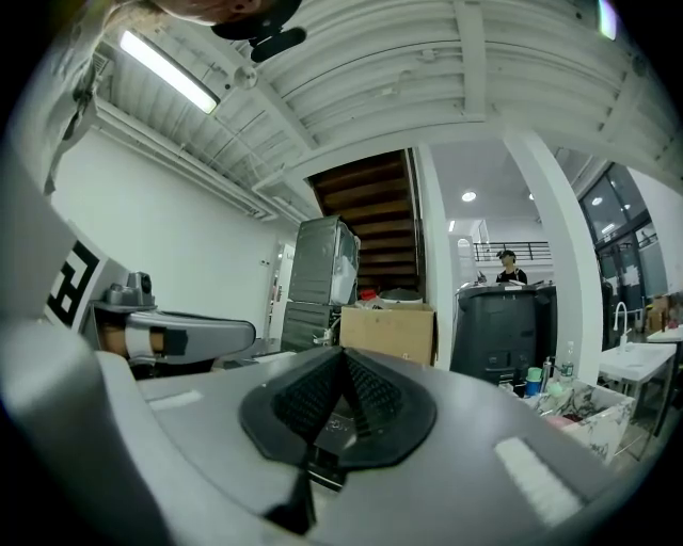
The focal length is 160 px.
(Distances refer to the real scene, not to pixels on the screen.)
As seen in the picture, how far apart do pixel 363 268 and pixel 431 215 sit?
191.1 cm

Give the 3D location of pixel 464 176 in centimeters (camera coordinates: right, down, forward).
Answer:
(297.6, -230.1, 312.5)

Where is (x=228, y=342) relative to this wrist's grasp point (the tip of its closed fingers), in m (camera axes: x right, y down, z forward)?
(-0.094, 0.011, 0.008)

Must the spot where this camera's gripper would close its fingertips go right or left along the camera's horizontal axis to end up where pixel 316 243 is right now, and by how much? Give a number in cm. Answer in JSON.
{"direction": "left", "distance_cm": 26.1}

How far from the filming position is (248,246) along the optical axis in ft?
8.38

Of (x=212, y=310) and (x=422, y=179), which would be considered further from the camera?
(x=212, y=310)

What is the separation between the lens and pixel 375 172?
1.69m

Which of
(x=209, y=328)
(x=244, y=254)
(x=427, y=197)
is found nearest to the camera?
(x=209, y=328)

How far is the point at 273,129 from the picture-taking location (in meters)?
1.35

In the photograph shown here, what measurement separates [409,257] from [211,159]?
10.817 feet

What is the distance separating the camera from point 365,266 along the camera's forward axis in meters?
2.88

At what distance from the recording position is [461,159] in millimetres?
2702

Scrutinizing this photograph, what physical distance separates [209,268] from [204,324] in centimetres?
267.5

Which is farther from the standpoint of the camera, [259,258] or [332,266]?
[259,258]

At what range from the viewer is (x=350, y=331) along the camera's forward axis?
878mm

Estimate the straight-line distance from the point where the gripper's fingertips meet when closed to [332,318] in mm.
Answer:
1220

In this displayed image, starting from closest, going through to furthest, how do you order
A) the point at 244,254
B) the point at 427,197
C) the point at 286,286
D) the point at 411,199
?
the point at 427,197, the point at 411,199, the point at 244,254, the point at 286,286

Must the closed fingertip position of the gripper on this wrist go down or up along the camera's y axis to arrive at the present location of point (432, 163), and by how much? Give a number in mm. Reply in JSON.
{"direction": "up", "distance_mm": 955}

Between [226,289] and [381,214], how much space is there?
8.491ft

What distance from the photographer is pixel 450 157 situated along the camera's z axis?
2726 mm

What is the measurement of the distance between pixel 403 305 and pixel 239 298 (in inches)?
99.27

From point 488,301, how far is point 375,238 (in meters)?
1.80

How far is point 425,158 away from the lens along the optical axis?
117.5 centimetres

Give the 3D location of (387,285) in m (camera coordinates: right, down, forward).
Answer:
(0.774, 0.297, 2.835)

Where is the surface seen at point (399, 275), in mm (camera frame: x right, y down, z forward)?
(949, 119, 2708)

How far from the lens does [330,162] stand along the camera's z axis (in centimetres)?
156.2

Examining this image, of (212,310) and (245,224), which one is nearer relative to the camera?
(212,310)
